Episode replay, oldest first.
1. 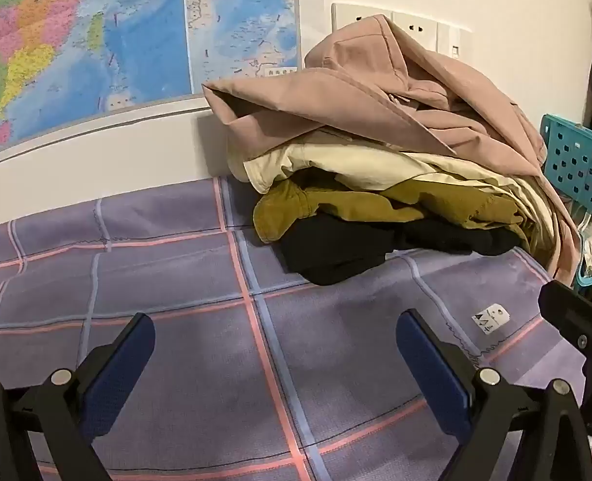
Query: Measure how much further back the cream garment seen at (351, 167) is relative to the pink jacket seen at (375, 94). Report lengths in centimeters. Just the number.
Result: 4.6
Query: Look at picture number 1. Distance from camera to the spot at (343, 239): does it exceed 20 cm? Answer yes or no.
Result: Yes
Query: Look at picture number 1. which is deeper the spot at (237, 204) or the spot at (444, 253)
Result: spot at (237, 204)
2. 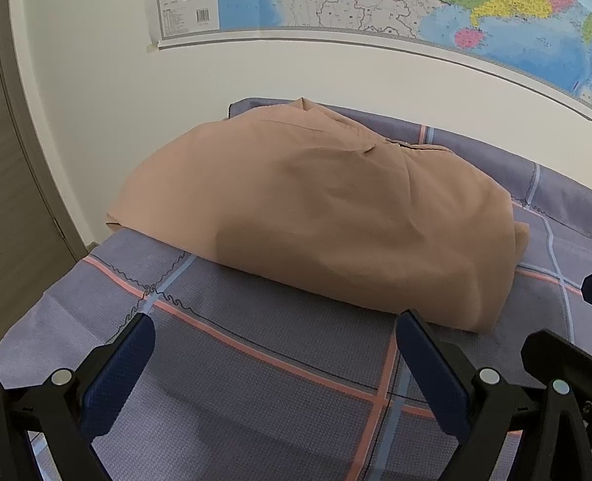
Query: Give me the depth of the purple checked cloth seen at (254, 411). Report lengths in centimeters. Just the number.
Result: 12.7
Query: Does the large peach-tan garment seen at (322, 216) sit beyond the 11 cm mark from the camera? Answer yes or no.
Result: Yes
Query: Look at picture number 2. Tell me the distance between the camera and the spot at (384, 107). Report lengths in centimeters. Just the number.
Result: 35.9
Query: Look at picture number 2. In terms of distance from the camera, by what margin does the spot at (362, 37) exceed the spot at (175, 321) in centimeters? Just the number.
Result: 15.7
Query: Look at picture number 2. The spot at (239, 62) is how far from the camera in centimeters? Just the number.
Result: 41.4
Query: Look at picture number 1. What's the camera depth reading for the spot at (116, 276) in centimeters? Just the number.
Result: 25.4
